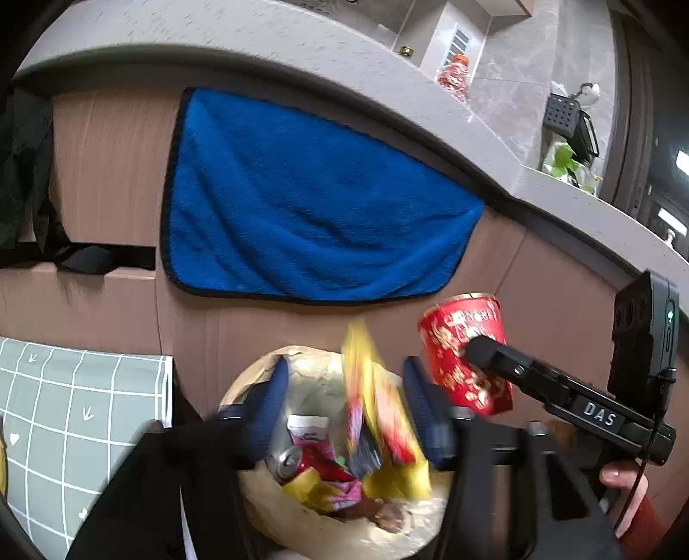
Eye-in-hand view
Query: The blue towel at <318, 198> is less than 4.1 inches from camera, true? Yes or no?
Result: no
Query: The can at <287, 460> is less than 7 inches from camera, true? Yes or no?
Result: no
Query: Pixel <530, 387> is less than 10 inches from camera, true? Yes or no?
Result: yes
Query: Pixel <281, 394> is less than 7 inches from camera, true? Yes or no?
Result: yes
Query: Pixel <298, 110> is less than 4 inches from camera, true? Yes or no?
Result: no
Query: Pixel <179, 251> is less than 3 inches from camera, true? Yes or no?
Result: no
